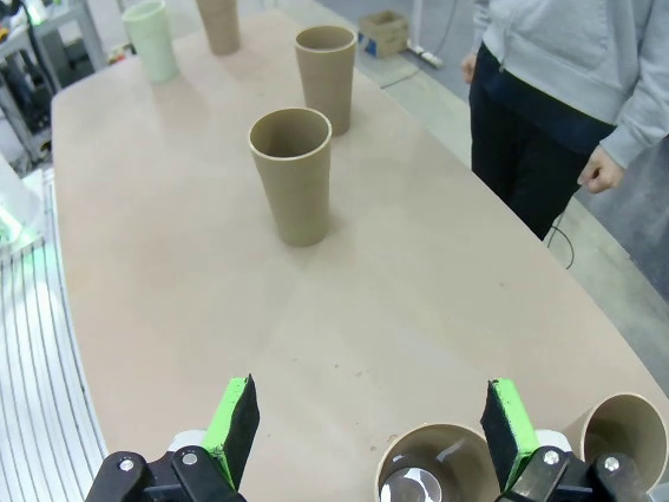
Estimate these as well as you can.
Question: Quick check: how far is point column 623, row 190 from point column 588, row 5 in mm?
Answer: 1676 millimeters.

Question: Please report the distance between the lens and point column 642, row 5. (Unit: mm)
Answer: 454 millimeters.

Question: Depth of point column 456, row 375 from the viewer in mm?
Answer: 441 millimeters.

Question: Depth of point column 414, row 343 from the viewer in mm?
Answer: 465 millimeters.

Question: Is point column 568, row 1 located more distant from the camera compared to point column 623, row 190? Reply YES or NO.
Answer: NO.

